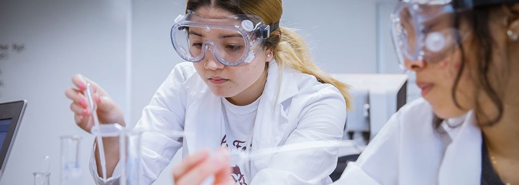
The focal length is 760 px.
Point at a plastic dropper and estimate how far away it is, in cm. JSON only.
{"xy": [96, 124], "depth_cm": 114.4}
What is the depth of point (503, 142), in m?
1.106
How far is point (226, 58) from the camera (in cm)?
140.8
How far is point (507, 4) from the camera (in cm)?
100.3
